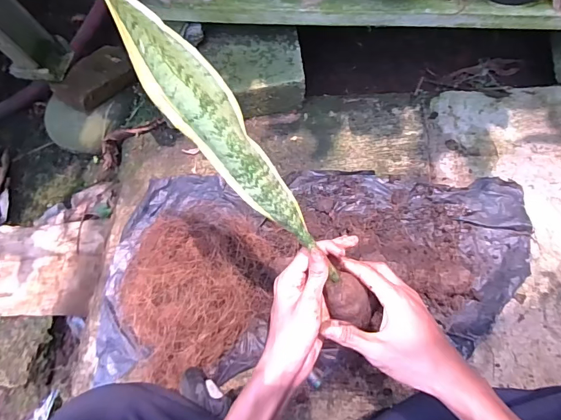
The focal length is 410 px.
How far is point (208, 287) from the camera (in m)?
0.51
